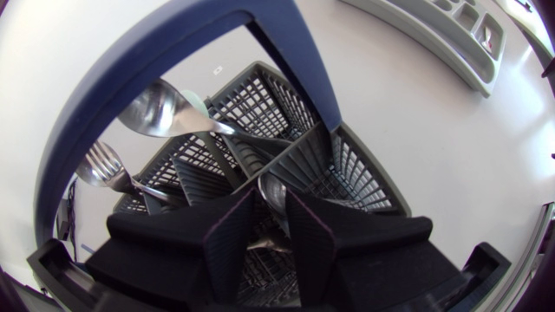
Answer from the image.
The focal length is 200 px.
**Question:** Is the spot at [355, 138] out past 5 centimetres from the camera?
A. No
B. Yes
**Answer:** B

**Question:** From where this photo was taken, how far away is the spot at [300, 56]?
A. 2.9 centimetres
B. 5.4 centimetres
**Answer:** B

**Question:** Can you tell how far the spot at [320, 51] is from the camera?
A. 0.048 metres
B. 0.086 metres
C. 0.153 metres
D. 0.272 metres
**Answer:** D

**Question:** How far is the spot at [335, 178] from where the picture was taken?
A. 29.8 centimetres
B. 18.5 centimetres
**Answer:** B

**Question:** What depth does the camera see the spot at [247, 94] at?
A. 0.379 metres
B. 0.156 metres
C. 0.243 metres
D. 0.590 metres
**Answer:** B

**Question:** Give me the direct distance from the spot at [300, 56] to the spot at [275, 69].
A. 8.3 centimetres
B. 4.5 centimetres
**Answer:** A

